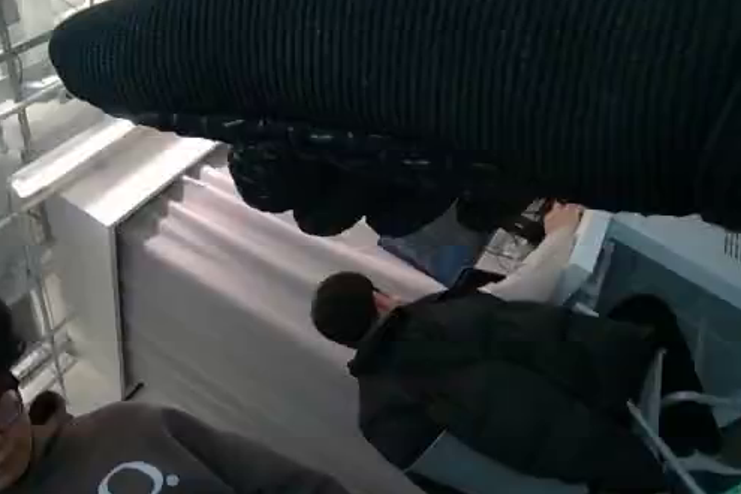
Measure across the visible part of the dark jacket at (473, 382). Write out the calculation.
Real size ≈ 58.3 cm
Edges: (350, 368), (625, 401)
Size in the image = √((625 − 350)² + (401 − 368)²) = 277 px
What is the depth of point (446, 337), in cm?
123.2
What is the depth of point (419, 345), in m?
1.27
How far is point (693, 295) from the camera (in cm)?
149.4
